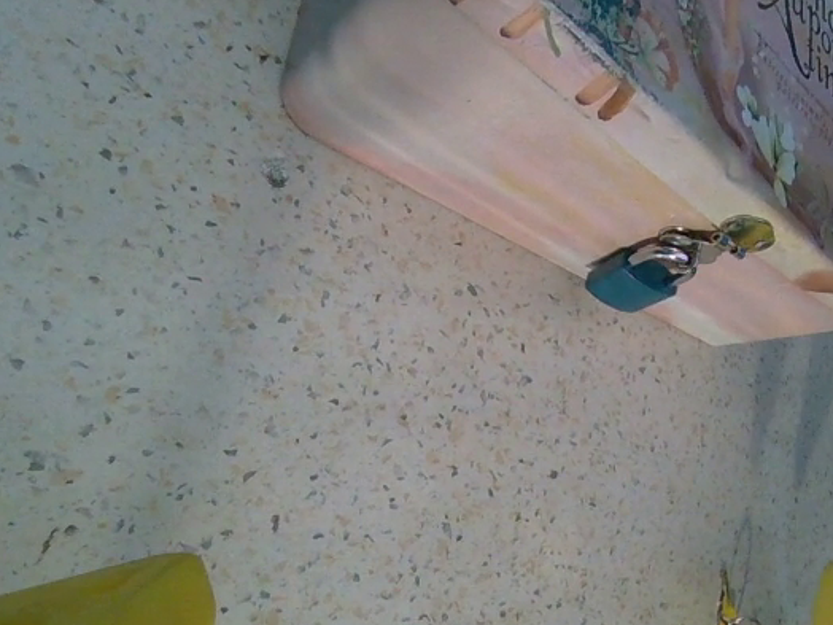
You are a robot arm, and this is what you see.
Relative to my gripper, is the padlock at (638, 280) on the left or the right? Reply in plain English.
To grasp the padlock at (638, 280), the jaws have to slide right.

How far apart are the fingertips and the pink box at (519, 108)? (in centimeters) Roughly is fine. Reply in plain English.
The distance separating the pink box at (519, 108) from the fingertips is 11 cm.

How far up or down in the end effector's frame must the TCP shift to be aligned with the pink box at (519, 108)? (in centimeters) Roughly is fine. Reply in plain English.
In the tool frame, the vertical correction needed to align with the pink box at (519, 108) is 6 cm up.

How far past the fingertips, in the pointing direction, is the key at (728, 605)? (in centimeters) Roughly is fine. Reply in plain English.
In the pointing direction, the distance still to close between the jaws and the key at (728, 605) is 15 cm.

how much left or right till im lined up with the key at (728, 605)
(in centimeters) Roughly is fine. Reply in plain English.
To line the gripper up with the key at (728, 605), it needs to move 11 cm to the right.

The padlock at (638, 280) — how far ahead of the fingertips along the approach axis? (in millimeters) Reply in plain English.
Along the gripper's pointing direction, the padlock at (638, 280) lies ahead of the fingertips by 133 mm.

